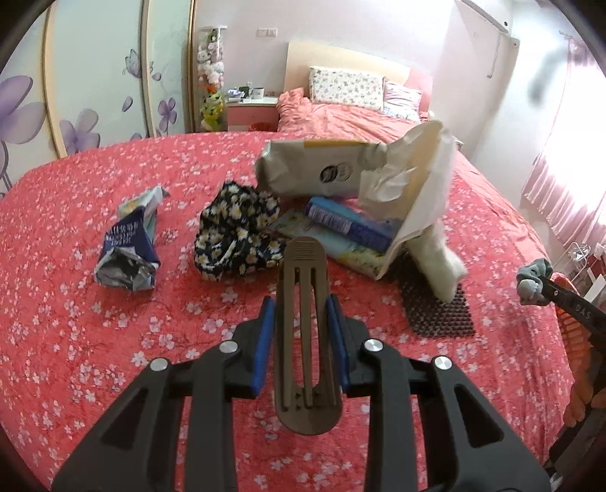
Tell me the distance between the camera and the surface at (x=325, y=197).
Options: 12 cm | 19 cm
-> 19 cm
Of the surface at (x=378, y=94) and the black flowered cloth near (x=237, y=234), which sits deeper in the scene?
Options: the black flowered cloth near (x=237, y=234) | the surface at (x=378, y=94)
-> the surface at (x=378, y=94)
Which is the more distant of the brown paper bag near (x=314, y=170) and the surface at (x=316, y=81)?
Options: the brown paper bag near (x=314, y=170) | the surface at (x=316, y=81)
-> the surface at (x=316, y=81)
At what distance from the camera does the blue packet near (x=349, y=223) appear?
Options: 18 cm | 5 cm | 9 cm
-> 18 cm
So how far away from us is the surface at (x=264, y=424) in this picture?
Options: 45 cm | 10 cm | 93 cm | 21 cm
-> 10 cm
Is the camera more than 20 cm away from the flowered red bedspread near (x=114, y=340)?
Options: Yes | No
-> No
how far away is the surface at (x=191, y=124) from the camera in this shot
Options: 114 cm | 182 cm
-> 182 cm
